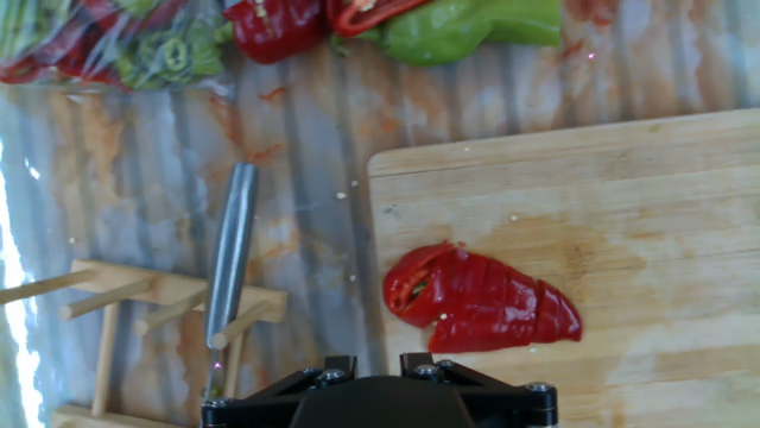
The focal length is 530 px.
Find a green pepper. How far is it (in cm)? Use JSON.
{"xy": [434, 35], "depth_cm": 36.3}
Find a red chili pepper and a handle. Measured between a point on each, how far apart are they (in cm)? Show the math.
Red chili pepper: pixel (280, 29), depth ≈ 35.7 cm
Handle: pixel (233, 238), depth ≈ 36.3 cm
Offset in the image plane ≈ 14.3 cm
Depth offset = 36.3 - 35.7 = 0.6 cm
Distance = sqrt(offset in the image plane^2 + depth offset^2) = sqrt(14.3^2 + 0.6^2) = 14.3 cm
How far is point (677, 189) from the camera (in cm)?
36.7
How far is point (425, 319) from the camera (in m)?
0.37
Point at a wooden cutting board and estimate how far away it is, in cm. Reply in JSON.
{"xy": [613, 207], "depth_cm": 37.0}
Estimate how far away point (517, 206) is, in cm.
37.4
